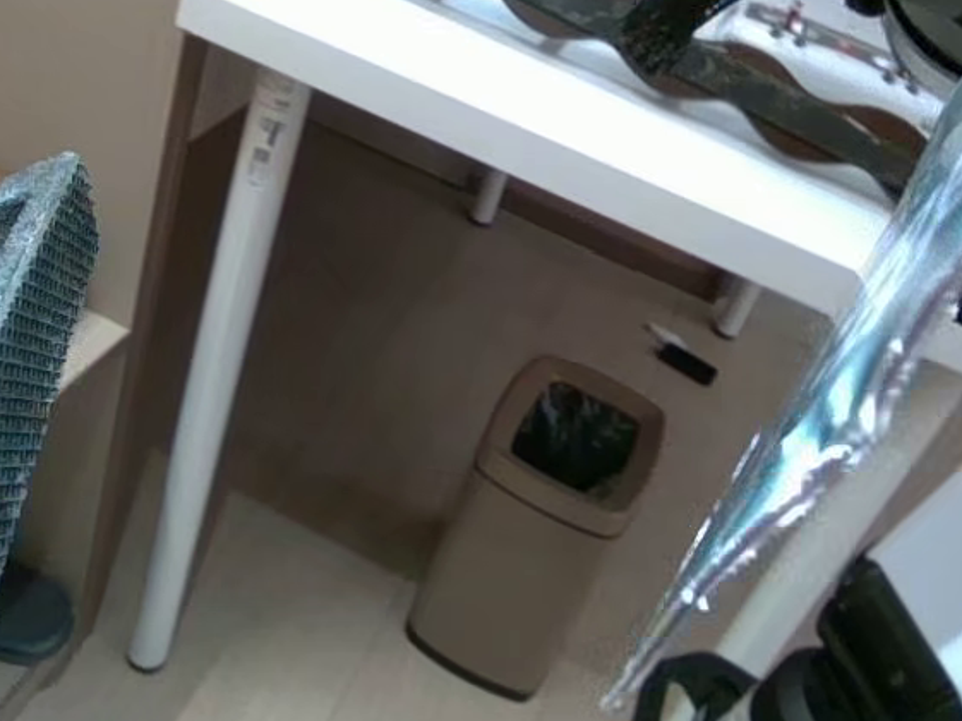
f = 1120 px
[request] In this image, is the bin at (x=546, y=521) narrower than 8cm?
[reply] no
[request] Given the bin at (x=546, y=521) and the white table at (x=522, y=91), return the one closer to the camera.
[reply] the white table
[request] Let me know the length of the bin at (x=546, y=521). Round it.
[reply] 35cm
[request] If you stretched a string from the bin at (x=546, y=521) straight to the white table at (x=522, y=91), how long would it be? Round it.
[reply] 52cm
